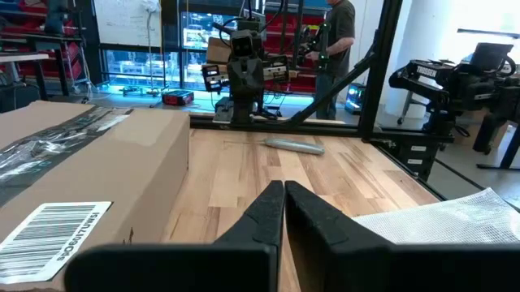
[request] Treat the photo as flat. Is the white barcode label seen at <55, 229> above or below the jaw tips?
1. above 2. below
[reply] 2. below
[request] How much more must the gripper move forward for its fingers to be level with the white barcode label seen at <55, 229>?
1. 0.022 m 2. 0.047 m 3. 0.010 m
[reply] 2. 0.047 m
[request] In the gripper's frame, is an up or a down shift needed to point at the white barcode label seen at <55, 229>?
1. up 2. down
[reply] 2. down
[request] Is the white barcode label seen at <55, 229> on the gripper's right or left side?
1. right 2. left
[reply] 2. left
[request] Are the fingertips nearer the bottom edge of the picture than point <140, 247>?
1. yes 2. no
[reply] 2. no
